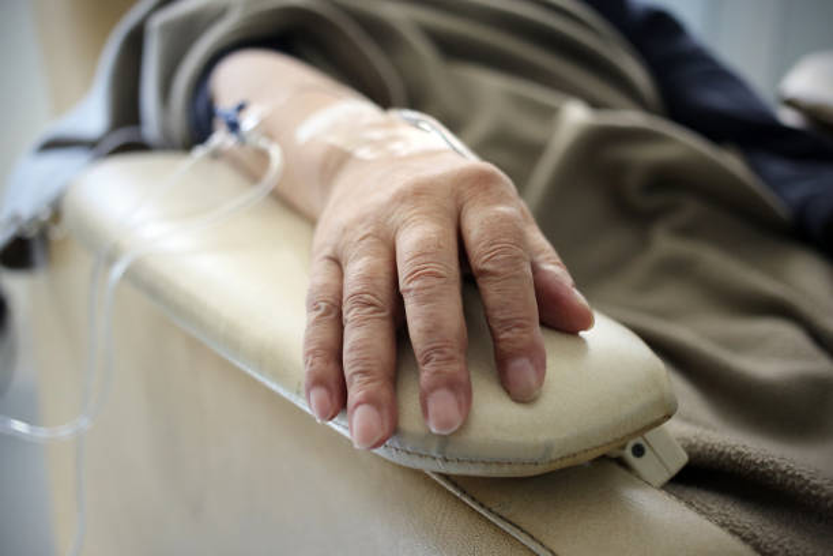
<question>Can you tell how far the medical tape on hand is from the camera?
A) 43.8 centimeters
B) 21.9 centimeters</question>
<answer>A)</answer>
